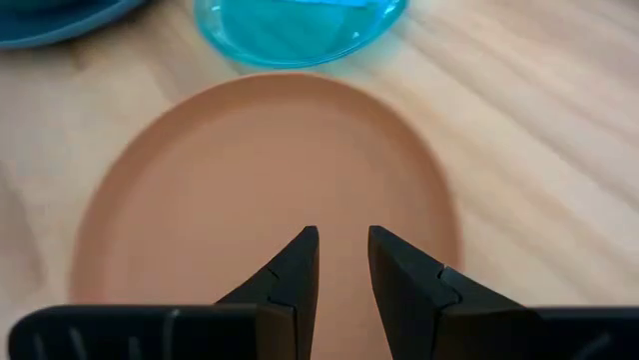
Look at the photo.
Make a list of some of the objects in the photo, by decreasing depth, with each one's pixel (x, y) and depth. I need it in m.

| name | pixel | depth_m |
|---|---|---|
| dark blue plate | [17, 30] | 0.247 |
| teal transparent dish | [262, 33] | 0.233 |
| brown plate | [226, 178] | 0.189 |

